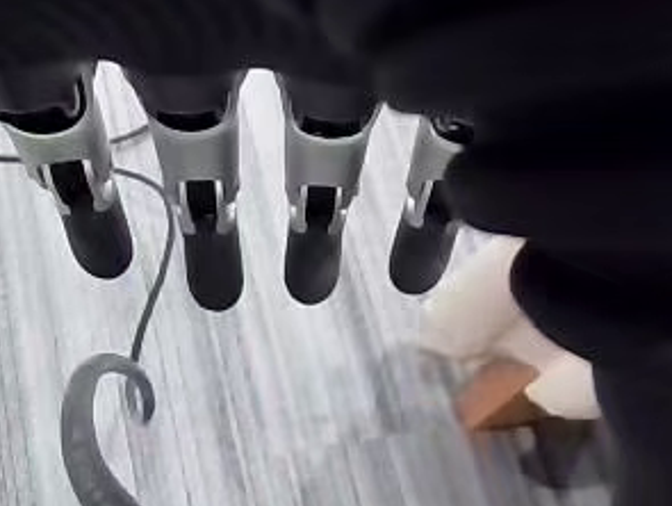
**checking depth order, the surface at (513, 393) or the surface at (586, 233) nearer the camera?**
Of the surface at (513, 393) and the surface at (586, 233), the camera is closer to the surface at (586, 233).

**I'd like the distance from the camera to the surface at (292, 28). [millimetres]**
The estimated depth of the surface at (292, 28) from the camera is 81 mm.

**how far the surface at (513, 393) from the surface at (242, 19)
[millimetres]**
From the surface at (513, 393) to the surface at (242, 19) it is 565 mm.

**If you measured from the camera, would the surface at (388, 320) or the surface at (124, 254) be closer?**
Comparing the surface at (388, 320) with the surface at (124, 254), the nearer to the camera is the surface at (124, 254).

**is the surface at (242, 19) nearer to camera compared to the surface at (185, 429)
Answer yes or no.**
yes

